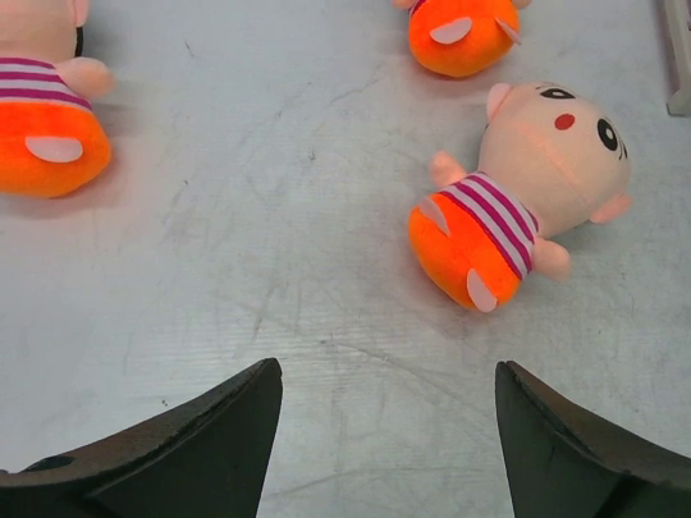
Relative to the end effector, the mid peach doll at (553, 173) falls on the right.
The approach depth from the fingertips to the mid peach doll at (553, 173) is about 18.9 cm.
